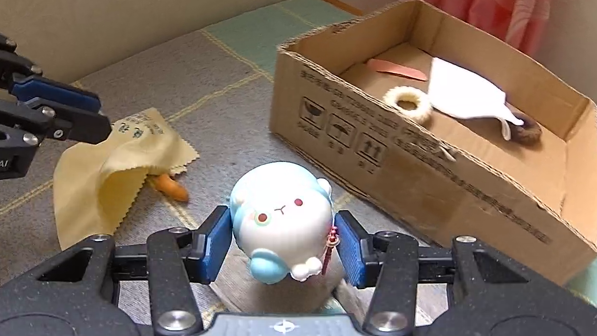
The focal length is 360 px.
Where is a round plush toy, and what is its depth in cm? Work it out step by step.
Location: (281, 208)
Endpoints: (277, 162), (286, 274)
Size in pixels = √((286 − 277)² + (274 − 162)²) = 112 px
True size ≈ 4.2 cm
Depth = focal length × true size / size in pixels = 360 × 4.2 / 112 = 13.5 cm
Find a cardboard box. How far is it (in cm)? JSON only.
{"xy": [447, 177], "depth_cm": 19.3}
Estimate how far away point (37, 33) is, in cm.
26.8
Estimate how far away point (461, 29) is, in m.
0.37
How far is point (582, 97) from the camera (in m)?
0.29
